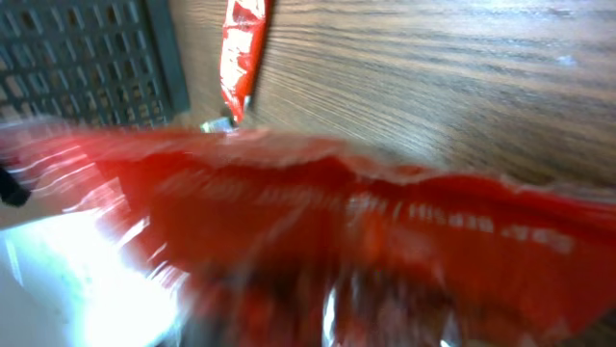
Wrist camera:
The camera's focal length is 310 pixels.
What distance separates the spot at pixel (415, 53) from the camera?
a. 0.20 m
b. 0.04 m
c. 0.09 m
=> c
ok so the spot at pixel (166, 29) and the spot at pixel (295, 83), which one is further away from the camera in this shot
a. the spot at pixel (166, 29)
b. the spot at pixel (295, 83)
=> a
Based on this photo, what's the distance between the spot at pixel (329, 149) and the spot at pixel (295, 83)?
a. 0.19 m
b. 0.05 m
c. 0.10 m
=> b
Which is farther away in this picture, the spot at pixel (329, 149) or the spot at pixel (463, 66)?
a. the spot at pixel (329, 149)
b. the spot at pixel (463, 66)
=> a
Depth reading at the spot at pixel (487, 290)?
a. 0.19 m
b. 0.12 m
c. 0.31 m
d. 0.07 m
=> d
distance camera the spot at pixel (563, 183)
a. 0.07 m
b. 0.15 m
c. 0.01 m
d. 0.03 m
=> a
